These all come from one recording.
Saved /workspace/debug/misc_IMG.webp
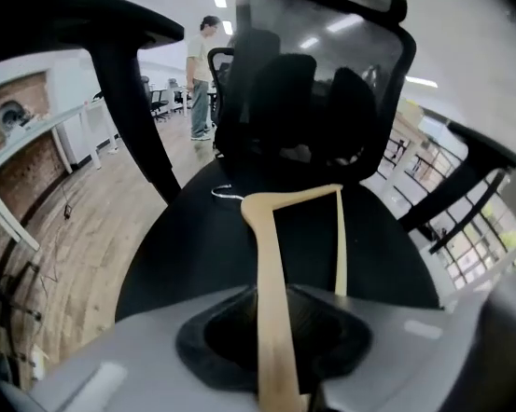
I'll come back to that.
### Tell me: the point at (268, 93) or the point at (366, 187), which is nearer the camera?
the point at (268, 93)

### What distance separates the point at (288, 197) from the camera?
roughly 22.1 centimetres

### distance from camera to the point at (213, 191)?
roughly 26.1 centimetres

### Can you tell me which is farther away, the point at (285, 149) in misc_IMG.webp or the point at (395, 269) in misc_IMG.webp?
the point at (285, 149) in misc_IMG.webp

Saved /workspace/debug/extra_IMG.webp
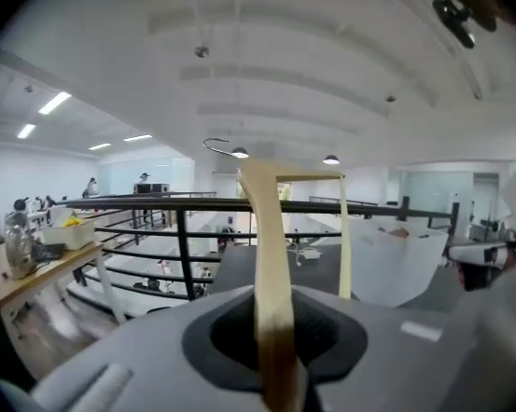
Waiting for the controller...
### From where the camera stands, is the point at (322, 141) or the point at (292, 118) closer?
the point at (292, 118)

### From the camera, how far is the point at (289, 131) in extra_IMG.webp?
roughly 471.2 centimetres

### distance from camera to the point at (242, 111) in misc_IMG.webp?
roughly 31.1 centimetres

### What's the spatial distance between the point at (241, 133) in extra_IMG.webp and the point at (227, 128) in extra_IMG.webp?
roughly 53.0 centimetres

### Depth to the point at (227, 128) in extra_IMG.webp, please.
roughly 478.5 centimetres

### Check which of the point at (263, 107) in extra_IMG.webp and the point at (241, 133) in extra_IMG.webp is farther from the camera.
the point at (241, 133) in extra_IMG.webp

